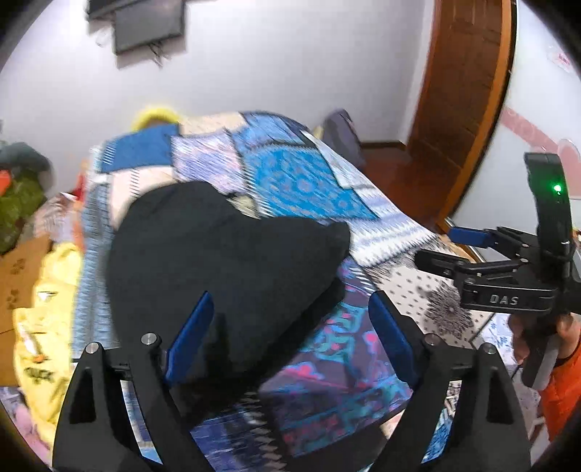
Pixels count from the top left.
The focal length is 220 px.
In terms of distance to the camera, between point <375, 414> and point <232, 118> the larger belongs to point <232, 118>.
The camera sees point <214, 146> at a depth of 0.545 m.
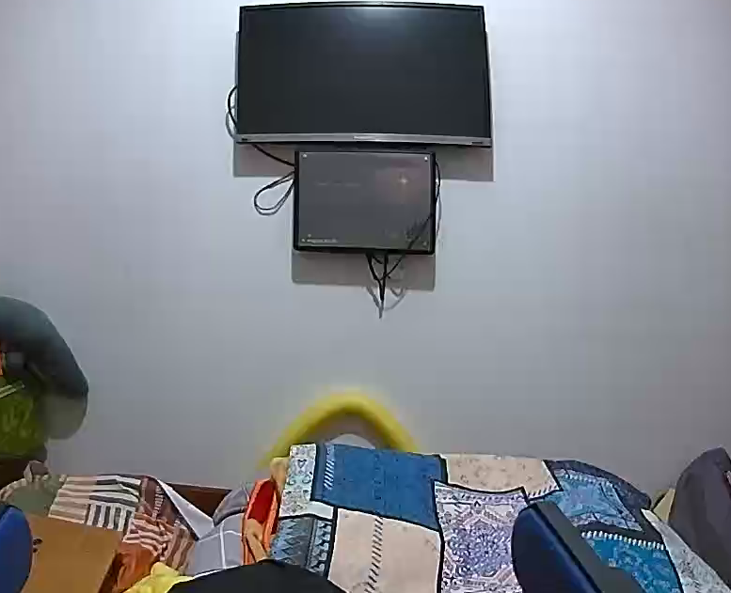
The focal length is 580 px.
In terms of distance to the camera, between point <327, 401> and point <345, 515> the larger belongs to point <327, 401>.
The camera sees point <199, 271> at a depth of 1.658 m.
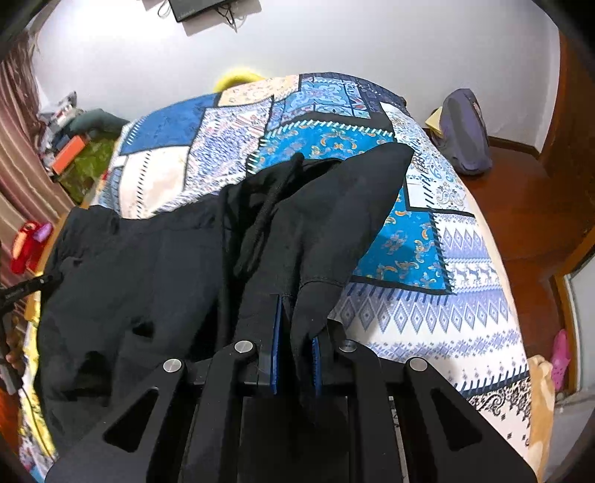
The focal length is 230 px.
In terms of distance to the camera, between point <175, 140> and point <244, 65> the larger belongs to point <244, 65>.
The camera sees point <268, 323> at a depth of 0.092 m.
